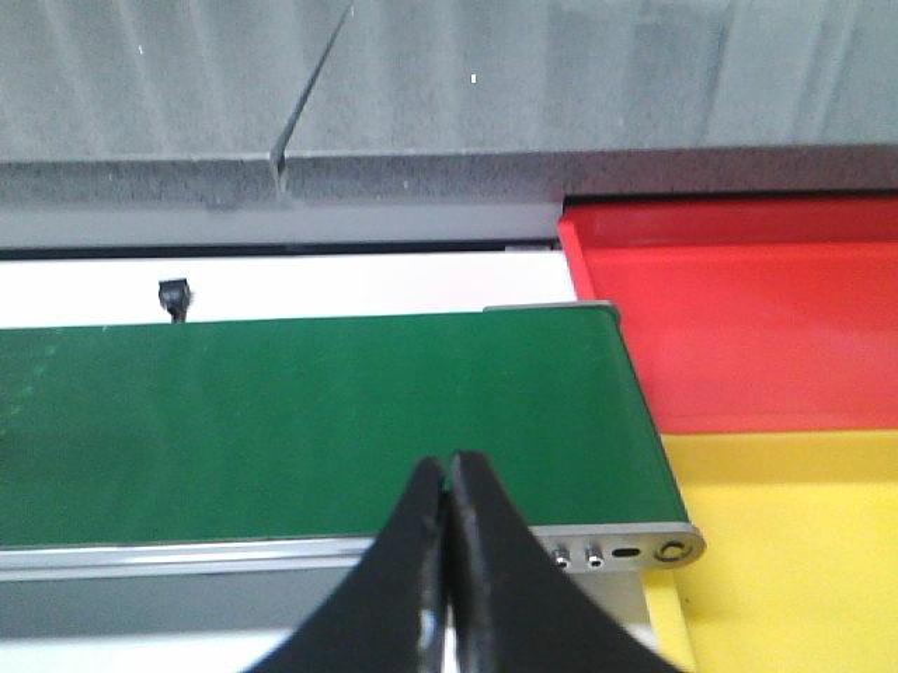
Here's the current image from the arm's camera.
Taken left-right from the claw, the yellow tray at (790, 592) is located 16 cm right.
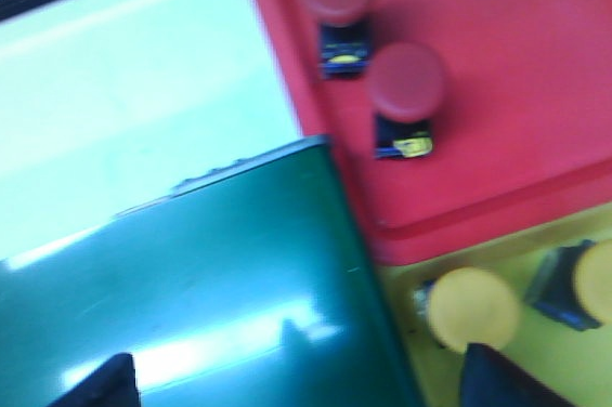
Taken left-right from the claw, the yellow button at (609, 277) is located 13 cm right.
